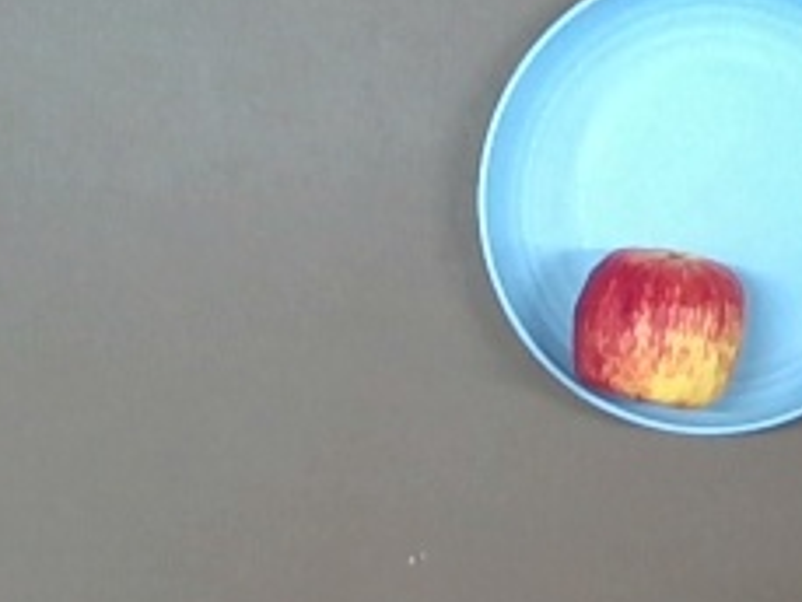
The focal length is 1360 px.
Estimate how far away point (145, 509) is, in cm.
64.7
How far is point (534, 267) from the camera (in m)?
0.600
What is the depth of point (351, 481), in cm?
63.8
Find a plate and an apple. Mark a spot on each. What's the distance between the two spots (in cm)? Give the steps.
Plate: at (719, 106), depth ≈ 58.5 cm
Apple: at (656, 309), depth ≈ 54.6 cm
Difference in the image plane ≈ 9.8 cm
Depth difference = 58.5 − 54.6 = 3.9 cm
Straight-line distance = √(difference in the image plane² + depth difference²) = √(9.8² + 3.9²) = 10.5 cm
